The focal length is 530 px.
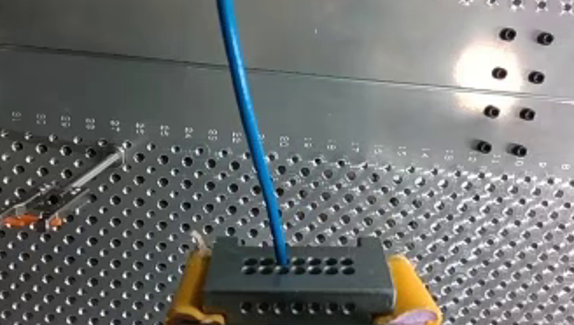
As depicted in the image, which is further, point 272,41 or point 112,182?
point 112,182

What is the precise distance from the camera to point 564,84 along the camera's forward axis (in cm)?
43.2

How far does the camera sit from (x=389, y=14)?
418mm

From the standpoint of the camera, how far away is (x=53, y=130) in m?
0.44

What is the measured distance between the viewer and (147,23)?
1.378 feet

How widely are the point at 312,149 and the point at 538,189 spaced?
0.655 ft

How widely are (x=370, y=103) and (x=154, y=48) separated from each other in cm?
17.8

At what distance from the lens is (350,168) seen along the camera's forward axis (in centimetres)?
44.9

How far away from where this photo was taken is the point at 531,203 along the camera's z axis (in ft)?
1.50

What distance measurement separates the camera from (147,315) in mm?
485

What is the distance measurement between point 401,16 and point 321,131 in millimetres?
109

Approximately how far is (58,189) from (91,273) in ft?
0.53

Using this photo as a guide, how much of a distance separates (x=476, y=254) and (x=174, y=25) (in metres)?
0.33

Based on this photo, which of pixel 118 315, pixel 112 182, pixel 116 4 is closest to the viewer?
pixel 116 4

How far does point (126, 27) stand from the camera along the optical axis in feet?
1.38

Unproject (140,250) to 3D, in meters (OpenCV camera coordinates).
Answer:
(-0.130, 0.079, 0.466)

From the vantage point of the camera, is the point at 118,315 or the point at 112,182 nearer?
the point at 112,182

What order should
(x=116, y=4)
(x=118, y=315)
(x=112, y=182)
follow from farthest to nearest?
(x=118, y=315)
(x=112, y=182)
(x=116, y=4)

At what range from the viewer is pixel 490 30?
0.42m

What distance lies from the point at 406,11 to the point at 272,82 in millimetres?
118

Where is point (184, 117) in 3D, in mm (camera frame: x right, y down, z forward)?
(-84, -37, 438)

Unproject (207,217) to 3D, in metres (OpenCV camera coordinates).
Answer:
(-0.070, 0.048, 0.459)
